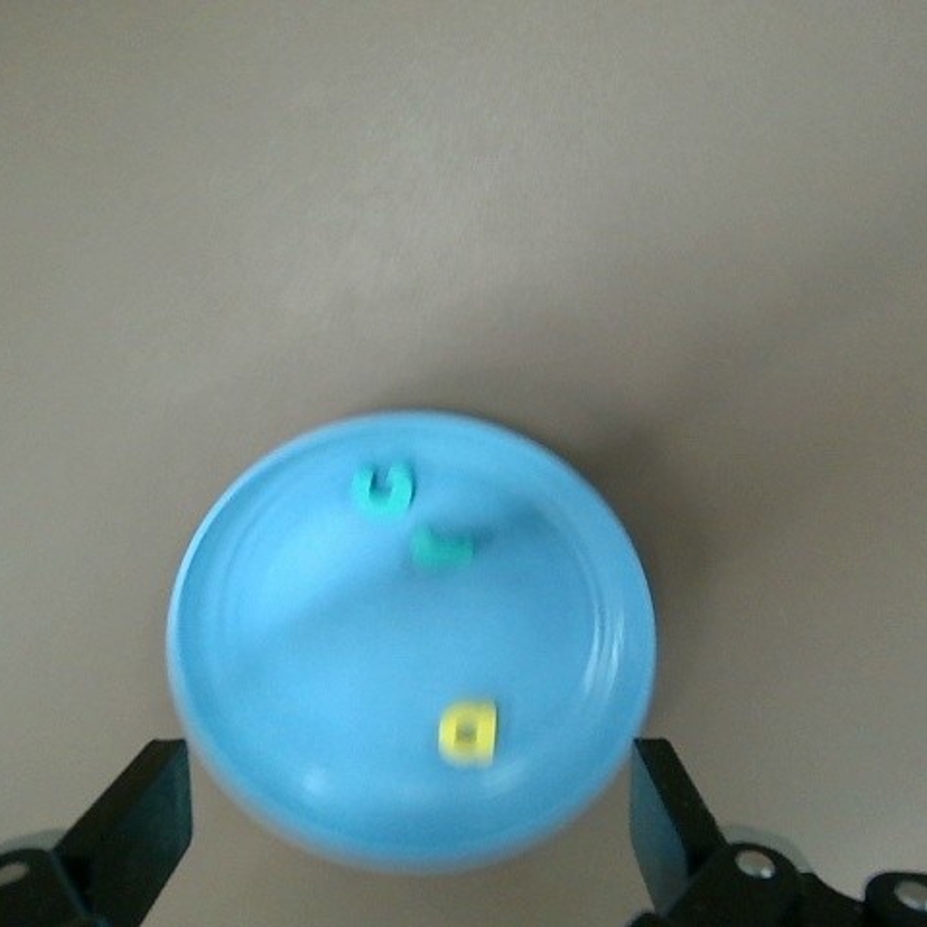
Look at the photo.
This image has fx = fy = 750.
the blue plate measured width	19.9 cm.
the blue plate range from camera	32.2 cm.
